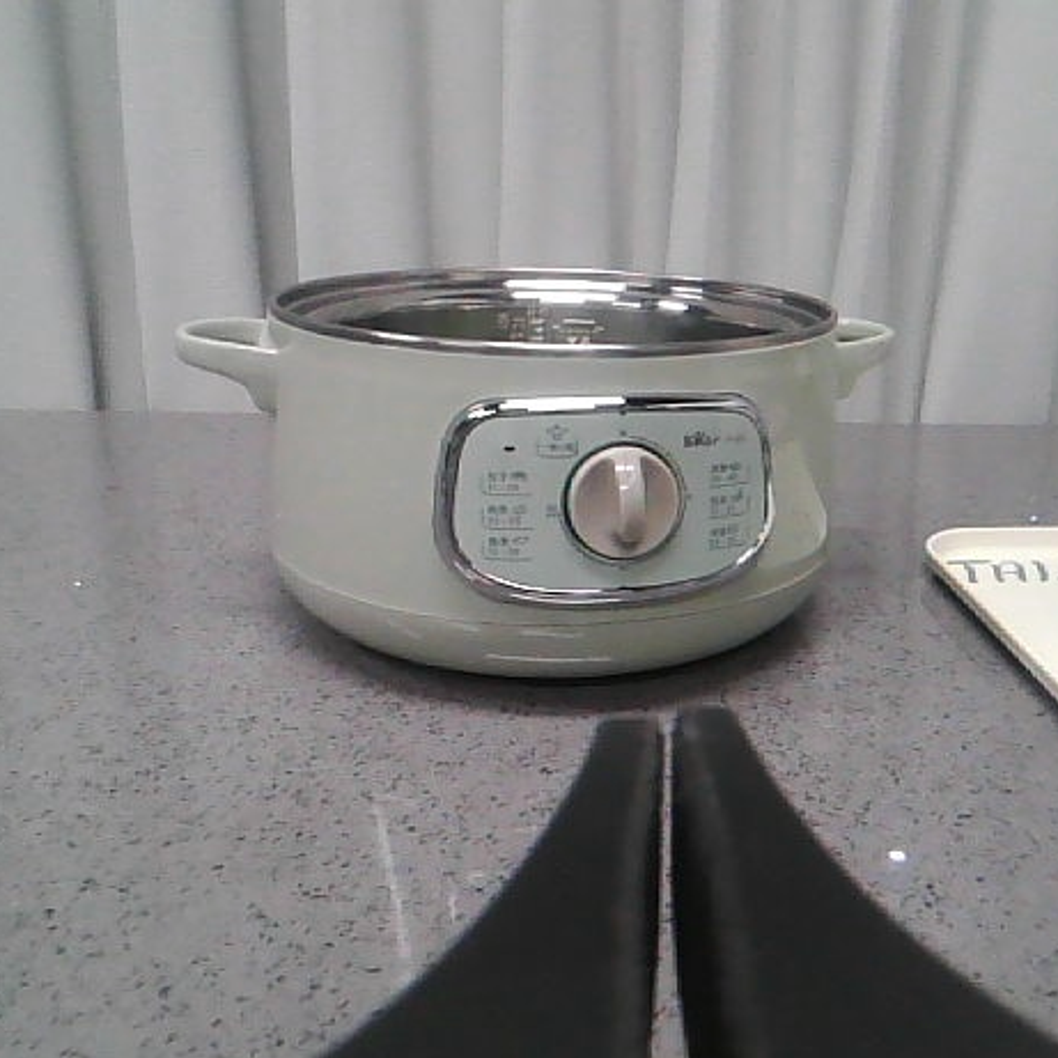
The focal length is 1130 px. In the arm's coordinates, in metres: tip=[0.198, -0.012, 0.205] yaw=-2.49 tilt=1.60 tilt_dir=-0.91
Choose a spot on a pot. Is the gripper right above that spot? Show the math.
Pot: at (542, 471)
Going straight down, the gripper lands: below the image
Offset right in the image ≈ -0.033 m
Offset up in the image ≈ 0.255 m
Image right, in the arm's axes = (cos(yaw), sin(yaw)) = (cos(-2.49), sin(-2.49)) = (-0.795, -0.606)
Image up, in the arm's axes = (-sin(yaw), cos(yaw)) = (0.606, -0.795)
Move = offset right · image right + offset up · image up = -0.033 · (-0.795, -0.606) + 0.255 · (0.606, -0.795) = (0.181, -0.183) m
Target = tip + move = (0.198, -0.012) + (0.181, -0.183) = (0.379, -0.195) m
Distance to move = √(0.181² + (-0.183)²) = 0.257 m
Lined up (within 0.02 m)? 0.257 ≥ 0.02, so no
